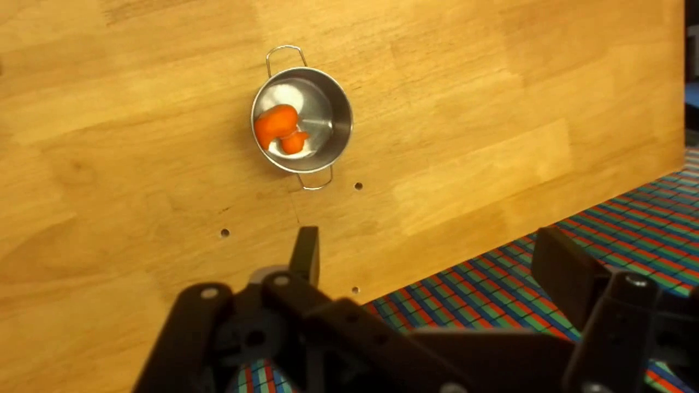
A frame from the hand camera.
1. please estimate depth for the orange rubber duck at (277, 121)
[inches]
Its depth is about 14.5 inches.
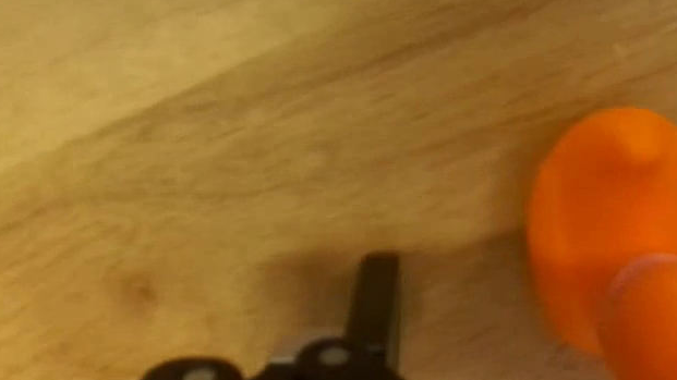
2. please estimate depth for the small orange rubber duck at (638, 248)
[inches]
Its depth is about 4.9 inches.
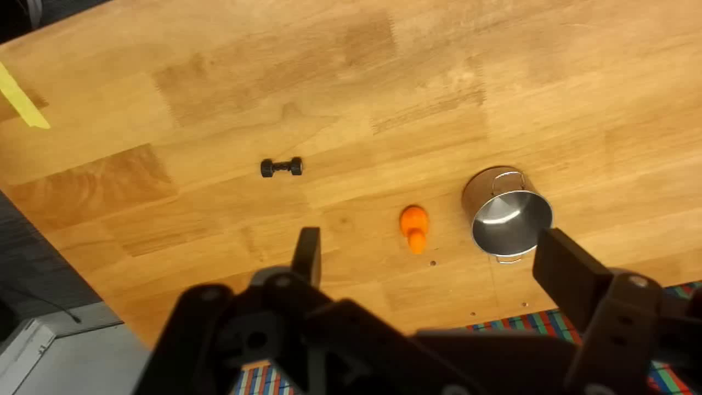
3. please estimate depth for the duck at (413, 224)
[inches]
Its depth is about 20.5 inches.
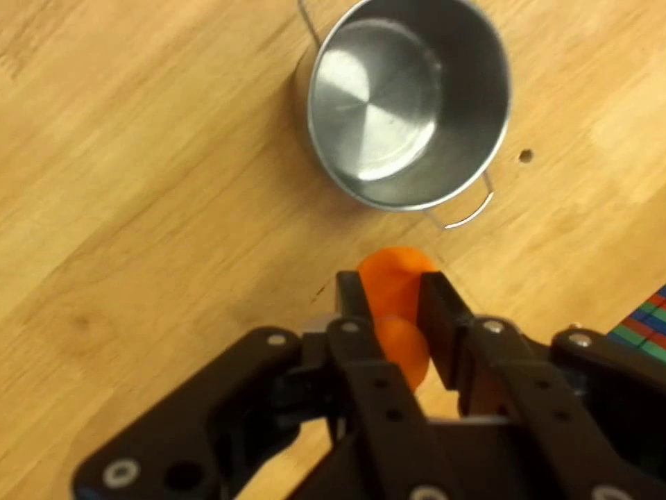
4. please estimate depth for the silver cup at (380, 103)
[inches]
Its depth is about 11.4 inches.
